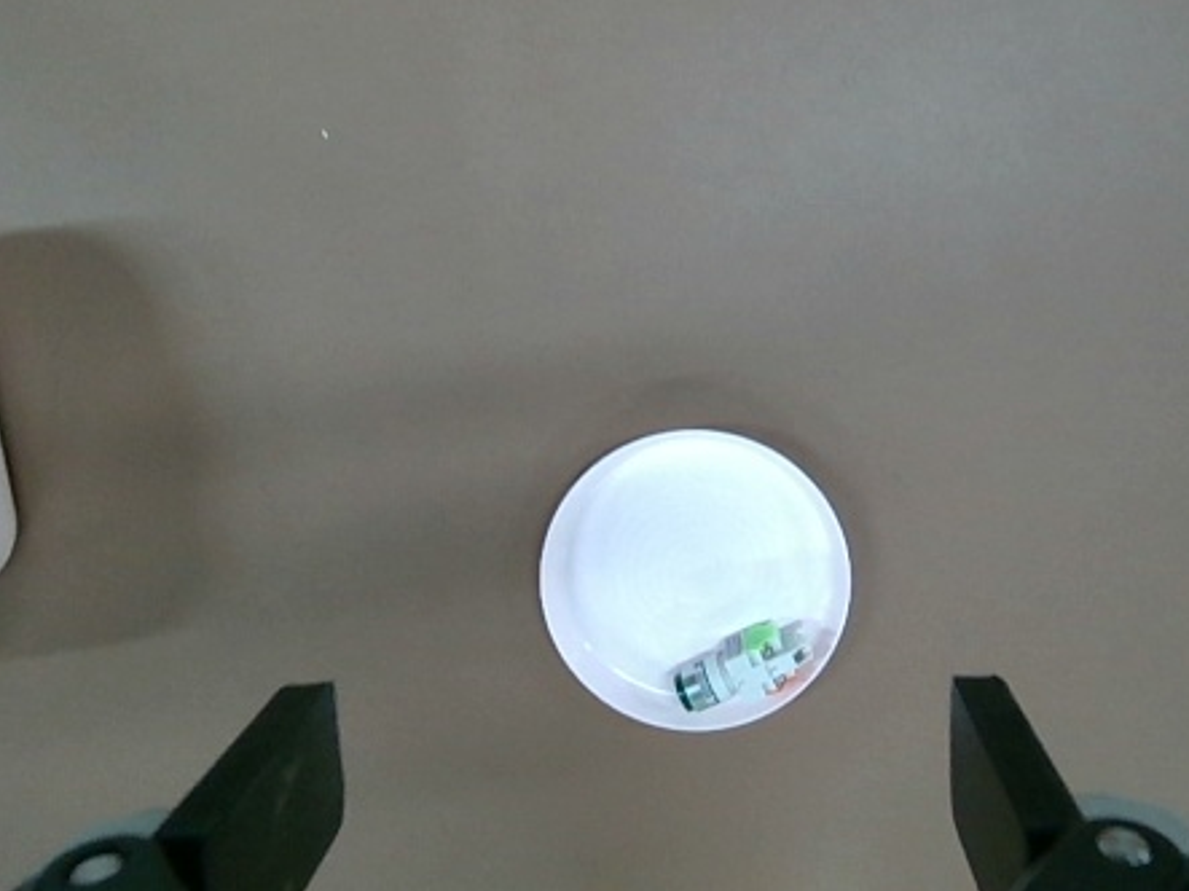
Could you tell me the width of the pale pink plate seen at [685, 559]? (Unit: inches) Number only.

7.3

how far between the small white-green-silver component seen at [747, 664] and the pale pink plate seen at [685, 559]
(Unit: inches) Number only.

2.8

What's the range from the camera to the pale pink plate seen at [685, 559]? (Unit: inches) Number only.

24.6

